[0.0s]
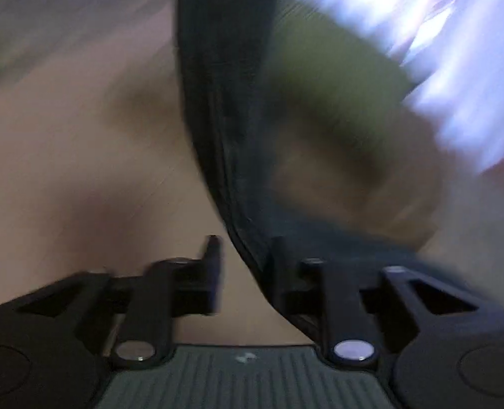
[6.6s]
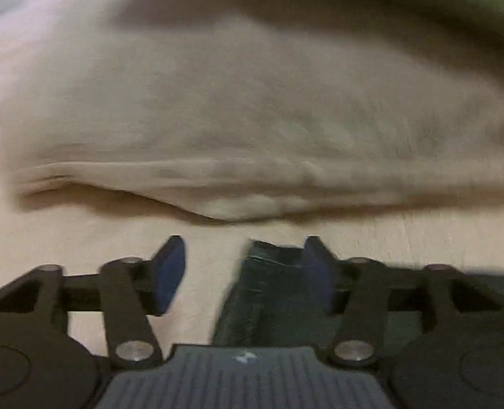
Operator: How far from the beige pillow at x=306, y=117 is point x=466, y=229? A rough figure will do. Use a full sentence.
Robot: Point x=466, y=229 and the beige pillow at x=306, y=117 are 0.18 m apart.
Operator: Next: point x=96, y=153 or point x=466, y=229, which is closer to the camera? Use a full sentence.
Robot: In the depth comparison of point x=96, y=153 and point x=466, y=229, the closer one is point x=96, y=153.
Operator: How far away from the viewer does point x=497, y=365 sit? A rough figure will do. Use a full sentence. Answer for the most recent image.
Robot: From where the picture was taken, point x=497, y=365 is about 0.05 m away.
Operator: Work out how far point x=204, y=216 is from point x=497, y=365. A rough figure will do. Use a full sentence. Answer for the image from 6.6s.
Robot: The straight-line distance between point x=204, y=216 and point x=497, y=365 is 0.26 m.
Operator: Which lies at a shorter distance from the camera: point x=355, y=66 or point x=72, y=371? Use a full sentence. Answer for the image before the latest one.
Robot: Point x=355, y=66 and point x=72, y=371 differ in depth, and the closer of them is point x=72, y=371.
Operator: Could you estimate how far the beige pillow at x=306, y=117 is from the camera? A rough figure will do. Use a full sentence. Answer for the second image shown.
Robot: The distance from the camera to the beige pillow at x=306, y=117 is 0.25 m.
